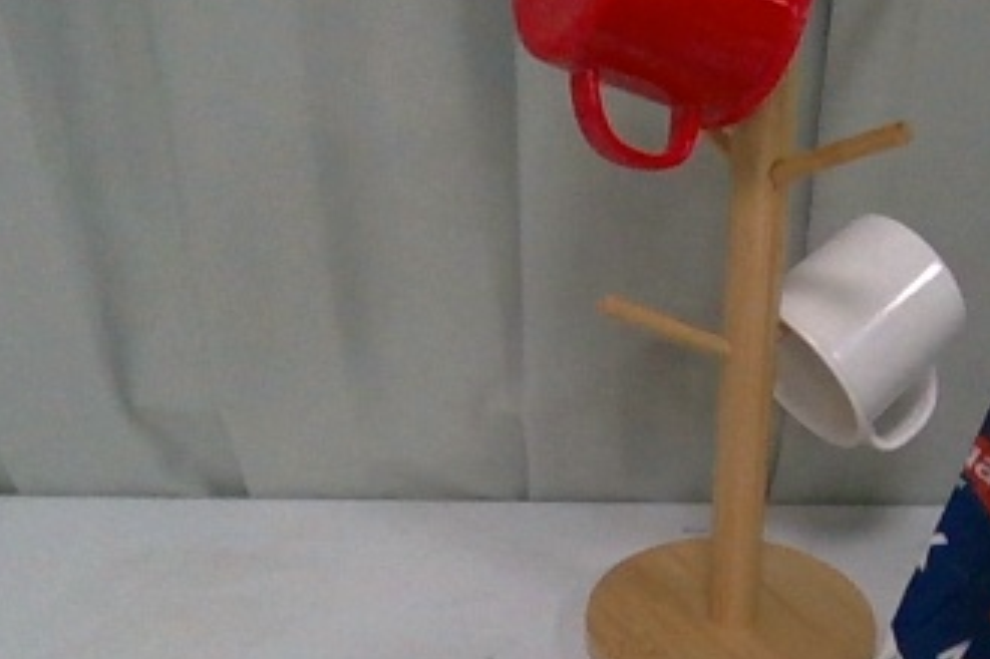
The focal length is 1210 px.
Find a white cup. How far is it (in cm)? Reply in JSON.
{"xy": [868, 311], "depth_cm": 45.5}
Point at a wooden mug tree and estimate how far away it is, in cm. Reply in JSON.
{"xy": [726, 633], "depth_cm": 51.3}
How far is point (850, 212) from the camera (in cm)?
51.3
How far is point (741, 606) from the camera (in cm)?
51.1
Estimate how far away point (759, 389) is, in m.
0.46
